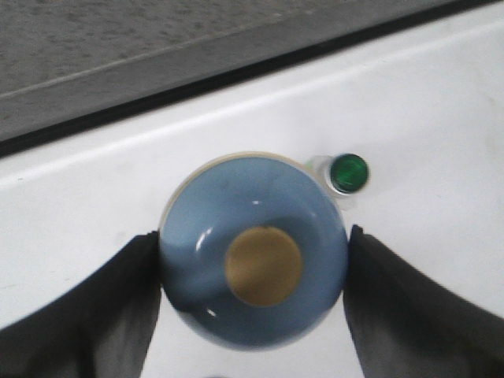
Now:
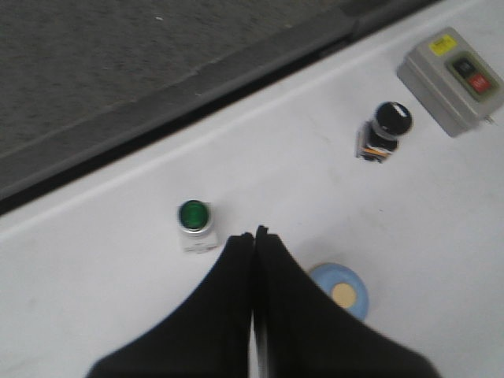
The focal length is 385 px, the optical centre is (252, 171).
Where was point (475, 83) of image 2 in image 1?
out of view
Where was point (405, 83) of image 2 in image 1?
out of view
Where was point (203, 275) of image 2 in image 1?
hidden
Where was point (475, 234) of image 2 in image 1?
out of view
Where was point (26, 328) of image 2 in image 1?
hidden
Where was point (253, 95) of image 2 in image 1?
[410, 30]
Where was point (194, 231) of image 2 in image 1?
[344, 193]
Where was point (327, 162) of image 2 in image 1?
[486, 131]
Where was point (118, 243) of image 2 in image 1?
hidden
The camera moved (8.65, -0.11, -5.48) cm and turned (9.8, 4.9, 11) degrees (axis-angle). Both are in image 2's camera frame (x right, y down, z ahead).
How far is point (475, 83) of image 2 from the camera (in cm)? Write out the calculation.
Same point in image 1: out of view, so can't triangulate
Estimated depth: about 39.3 cm
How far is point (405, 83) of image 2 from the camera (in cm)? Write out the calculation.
Same point in image 1: out of view, so can't triangulate
Estimated depth: about 44.7 cm
